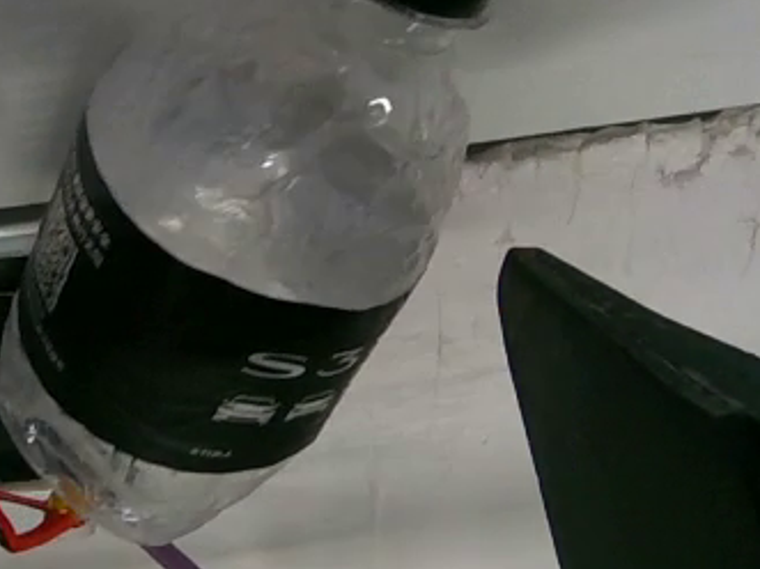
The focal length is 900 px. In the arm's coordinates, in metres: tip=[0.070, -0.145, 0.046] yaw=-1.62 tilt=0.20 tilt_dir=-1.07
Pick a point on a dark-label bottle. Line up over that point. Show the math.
Dark-label bottle: at (258, 258)
Spot straight below the gripper: (235, 258)
Offset right in the picture ≈ 0.001 m
Offset up in the picture ≈ 0.021 m
Picture right, in the arm's axes = (cos(yaw), sin(yaw)) = (cos(-1.62), sin(-1.62)) = (-0.049, -0.999)
Picture up, in the arm's axes = (-sin(yaw), cos(yaw)) = (0.999, -0.049)
Move = offset right × picture right + offset up × picture up = 0.001 × (-0.049, -0.999) + 0.021 × (0.999, -0.049) = (0.021, -0.002) m
Goal = tip + move = (0.070, -0.145) + (0.021, -0.002) = (0.091, -0.147) m
Length of the move = √(0.021² + (-0.002)²) = 0.021 m
Already lined up (within 0.02 m)? 0.021 ≥ 0.02, so no
